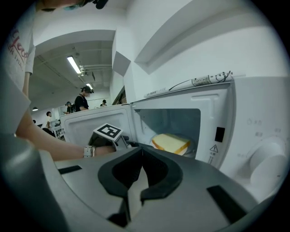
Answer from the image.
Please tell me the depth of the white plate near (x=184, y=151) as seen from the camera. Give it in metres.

0.213 metres

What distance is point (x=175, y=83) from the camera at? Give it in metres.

0.469 metres

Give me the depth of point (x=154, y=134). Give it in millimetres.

406 millimetres

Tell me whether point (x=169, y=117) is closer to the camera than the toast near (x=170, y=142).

No

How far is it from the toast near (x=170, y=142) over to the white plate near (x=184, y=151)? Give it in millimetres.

63 millimetres

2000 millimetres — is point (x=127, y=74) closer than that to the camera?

Yes

